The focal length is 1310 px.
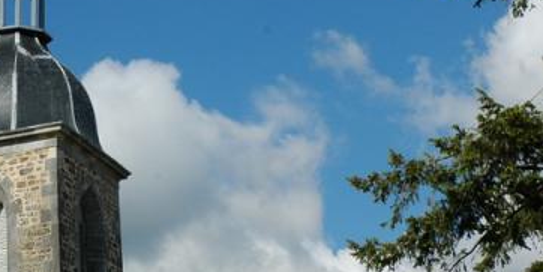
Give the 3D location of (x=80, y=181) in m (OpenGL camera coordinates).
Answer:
(-3.16, -0.74, -21.55)

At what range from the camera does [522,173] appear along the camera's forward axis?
12843 mm

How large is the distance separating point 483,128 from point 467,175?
0.53m

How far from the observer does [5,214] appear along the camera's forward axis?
20798 millimetres

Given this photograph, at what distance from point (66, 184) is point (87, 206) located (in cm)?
109

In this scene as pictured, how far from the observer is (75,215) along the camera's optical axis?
21.1m

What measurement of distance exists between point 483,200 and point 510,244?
760 millimetres

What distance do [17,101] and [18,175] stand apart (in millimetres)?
1351

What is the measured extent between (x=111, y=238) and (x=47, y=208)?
211 centimetres

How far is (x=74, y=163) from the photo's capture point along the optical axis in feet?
70.1

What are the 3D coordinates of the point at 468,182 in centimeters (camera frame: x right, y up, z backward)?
(191, -45, -1280)

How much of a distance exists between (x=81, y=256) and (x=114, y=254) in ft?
2.77

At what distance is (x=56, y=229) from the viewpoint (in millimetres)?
20246

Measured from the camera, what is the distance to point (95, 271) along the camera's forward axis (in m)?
21.6

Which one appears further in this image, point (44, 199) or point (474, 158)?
point (44, 199)

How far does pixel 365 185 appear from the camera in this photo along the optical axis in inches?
523

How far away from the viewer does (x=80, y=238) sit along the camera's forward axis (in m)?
21.4

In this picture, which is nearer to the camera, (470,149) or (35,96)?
(470,149)

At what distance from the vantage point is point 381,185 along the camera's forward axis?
43.5 feet

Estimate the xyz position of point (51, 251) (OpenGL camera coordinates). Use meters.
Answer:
(-3.38, -1.78, -20.08)
